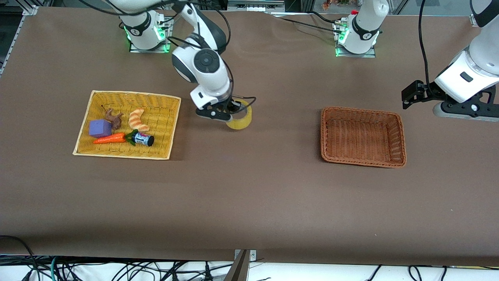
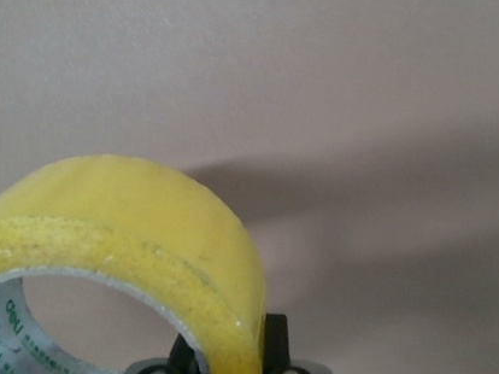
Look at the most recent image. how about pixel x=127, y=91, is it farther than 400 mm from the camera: no
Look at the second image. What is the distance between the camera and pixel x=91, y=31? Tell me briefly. Depth: 252 mm.
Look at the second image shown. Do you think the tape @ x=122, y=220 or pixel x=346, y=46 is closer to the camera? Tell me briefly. the tape @ x=122, y=220
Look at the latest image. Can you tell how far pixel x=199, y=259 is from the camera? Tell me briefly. 121 mm from the camera.
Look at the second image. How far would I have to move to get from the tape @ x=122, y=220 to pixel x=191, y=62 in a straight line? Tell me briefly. Close to 153 mm.
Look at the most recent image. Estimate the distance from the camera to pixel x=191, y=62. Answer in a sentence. The camera is 250 mm from pixel x=191, y=62.
